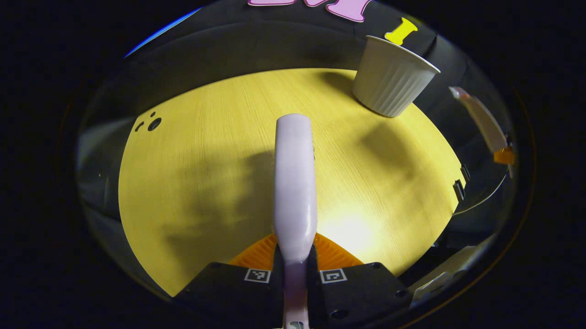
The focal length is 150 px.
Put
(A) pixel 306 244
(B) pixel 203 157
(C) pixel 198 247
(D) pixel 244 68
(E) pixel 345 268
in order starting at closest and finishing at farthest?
(E) pixel 345 268 < (A) pixel 306 244 < (C) pixel 198 247 < (B) pixel 203 157 < (D) pixel 244 68

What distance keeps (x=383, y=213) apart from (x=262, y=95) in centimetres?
36.9

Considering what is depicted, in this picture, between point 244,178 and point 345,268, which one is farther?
point 244,178

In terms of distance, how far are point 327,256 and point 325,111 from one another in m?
0.292

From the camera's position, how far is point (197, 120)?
9.72 inches

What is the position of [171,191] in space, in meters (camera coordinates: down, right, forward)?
(0.046, -0.200, 0.178)

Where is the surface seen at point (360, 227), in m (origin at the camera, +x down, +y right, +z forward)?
(0.105, 0.105, 0.191)

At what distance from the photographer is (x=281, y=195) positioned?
108mm

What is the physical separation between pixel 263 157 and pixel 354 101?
0.932 ft

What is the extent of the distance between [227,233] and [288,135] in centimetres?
16.9

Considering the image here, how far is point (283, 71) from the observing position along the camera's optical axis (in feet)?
1.141

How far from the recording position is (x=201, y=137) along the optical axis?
230 mm

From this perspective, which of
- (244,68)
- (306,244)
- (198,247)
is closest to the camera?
(306,244)

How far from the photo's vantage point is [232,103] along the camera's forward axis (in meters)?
0.275

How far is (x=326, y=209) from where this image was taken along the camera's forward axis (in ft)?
0.655

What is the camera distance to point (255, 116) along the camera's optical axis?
0.861ft

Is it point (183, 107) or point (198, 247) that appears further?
point (183, 107)

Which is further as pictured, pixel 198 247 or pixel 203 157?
pixel 203 157

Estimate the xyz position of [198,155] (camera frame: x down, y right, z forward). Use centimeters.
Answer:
(-2.3, -16.2, 21.3)

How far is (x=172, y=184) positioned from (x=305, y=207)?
22.5 cm

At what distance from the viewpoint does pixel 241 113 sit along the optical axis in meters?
0.263

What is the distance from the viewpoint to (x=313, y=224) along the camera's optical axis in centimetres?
10.2
